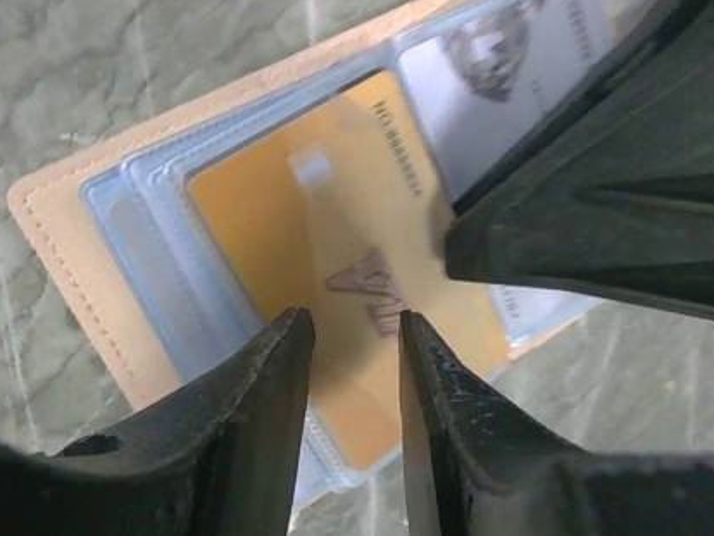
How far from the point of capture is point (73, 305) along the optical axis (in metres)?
0.15

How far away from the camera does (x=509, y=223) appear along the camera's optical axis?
15.0cm

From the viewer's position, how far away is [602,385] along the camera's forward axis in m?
0.22

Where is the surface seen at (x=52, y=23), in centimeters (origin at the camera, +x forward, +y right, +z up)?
(13.6, -6.1, 4.9)

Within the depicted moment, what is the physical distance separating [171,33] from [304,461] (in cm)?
10.6

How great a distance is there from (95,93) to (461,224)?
0.08 meters

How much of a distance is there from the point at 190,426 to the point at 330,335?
80 millimetres

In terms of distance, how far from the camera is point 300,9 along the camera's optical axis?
0.509 ft

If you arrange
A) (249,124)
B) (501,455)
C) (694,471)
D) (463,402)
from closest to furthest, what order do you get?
(694,471), (501,455), (463,402), (249,124)

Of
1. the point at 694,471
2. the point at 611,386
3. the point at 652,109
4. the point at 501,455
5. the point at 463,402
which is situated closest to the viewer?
the point at 694,471

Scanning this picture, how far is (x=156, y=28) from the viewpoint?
14.4cm

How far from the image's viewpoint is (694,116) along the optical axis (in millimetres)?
131

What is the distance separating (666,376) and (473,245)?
0.386 ft

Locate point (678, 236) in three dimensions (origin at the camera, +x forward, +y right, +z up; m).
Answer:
(0.143, 0.070, 0.007)

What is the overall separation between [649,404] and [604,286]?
102 millimetres

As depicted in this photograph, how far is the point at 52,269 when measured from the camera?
14.5cm

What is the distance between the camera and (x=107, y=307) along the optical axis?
0.15m

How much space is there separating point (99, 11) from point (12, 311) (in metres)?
0.07

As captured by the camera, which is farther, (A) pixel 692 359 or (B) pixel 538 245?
(A) pixel 692 359

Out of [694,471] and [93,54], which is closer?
[694,471]

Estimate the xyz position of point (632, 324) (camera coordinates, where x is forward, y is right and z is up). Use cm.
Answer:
(21.8, 9.0, -1.9)

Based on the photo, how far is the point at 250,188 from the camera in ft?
0.48
